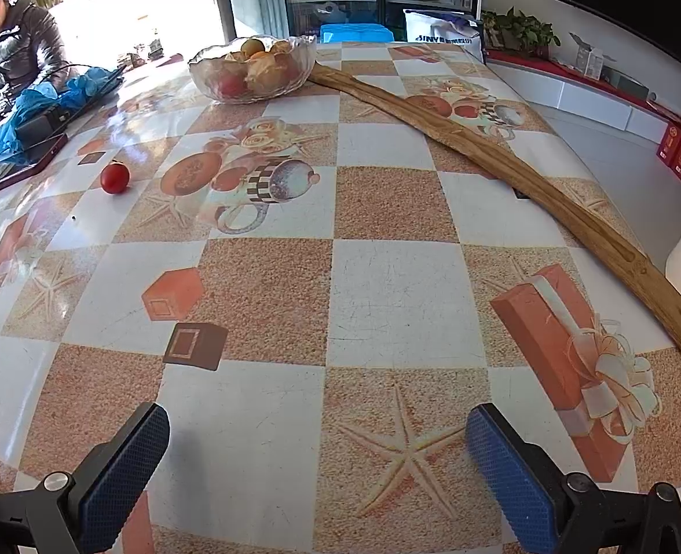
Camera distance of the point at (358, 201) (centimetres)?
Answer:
Maybe 18.7 centimetres.
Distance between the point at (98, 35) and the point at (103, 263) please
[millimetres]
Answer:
I'd say 1279 millimetres.
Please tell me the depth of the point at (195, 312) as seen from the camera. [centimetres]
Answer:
Estimated at 14.1 centimetres.
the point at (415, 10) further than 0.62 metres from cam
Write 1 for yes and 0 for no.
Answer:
1
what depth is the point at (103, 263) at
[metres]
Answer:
I'd estimate 0.162 metres.
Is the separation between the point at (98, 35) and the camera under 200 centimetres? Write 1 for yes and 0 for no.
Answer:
1
